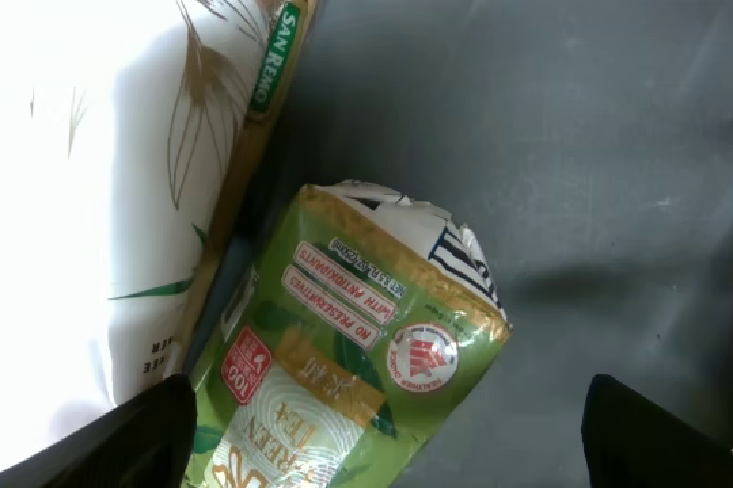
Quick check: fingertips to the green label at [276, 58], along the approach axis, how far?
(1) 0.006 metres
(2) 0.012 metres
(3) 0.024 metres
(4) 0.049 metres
(4) 0.049 metres
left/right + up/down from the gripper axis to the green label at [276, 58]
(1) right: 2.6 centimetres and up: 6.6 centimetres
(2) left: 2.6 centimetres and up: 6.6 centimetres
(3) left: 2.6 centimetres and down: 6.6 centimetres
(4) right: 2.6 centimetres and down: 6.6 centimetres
(2) left: 2.6 centimetres and up: 6.6 centimetres
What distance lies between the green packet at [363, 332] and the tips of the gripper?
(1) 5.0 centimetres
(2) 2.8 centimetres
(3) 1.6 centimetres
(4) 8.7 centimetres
(3) 1.6 centimetres
